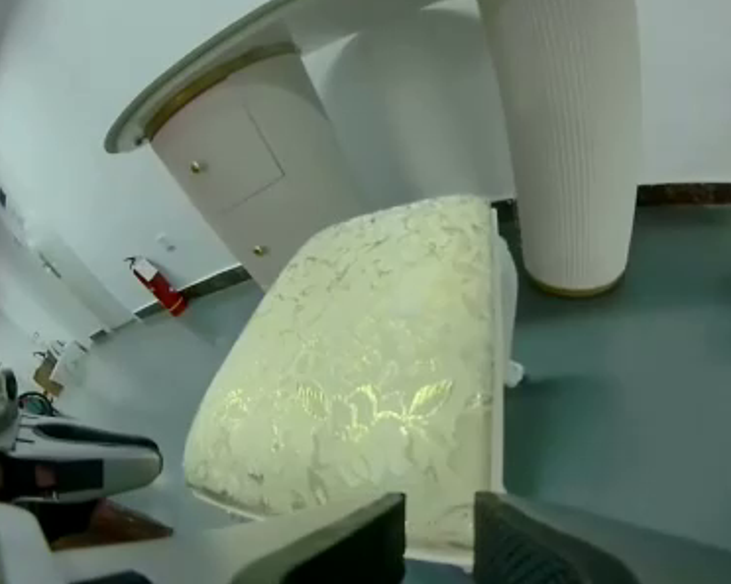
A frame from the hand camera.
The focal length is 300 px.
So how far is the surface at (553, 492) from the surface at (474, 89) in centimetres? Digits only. 101.0
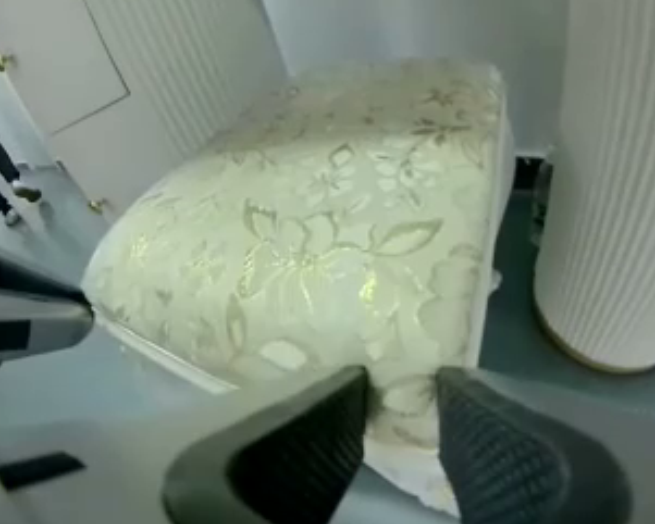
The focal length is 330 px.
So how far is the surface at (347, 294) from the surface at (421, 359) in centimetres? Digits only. 3.8
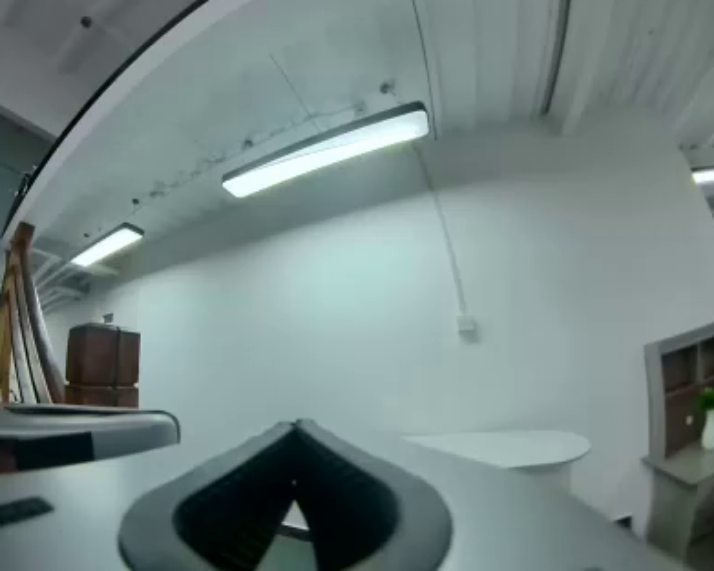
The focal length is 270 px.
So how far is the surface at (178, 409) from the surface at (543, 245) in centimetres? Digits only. 275.5
